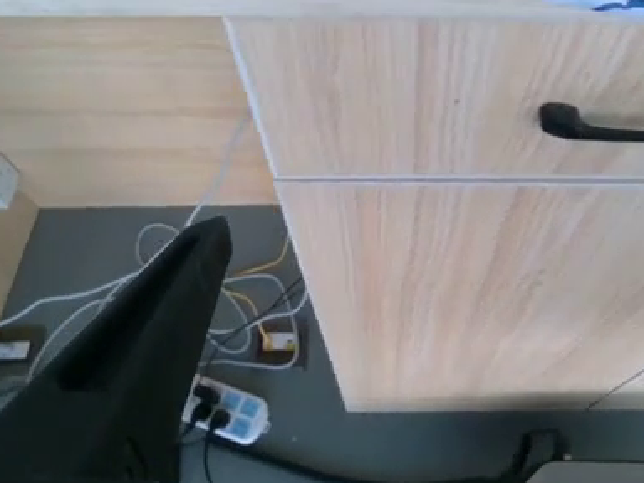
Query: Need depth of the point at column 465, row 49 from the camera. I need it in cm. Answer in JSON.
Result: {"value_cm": 26.9}
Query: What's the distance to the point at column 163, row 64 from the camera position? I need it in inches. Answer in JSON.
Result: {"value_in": 35.6}
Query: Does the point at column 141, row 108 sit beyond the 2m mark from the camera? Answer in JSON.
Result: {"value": false}
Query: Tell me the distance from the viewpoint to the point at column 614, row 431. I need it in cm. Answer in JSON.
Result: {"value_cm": 94.5}
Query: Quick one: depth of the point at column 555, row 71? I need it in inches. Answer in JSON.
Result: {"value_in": 10.8}
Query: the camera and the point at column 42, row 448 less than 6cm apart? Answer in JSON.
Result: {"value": false}
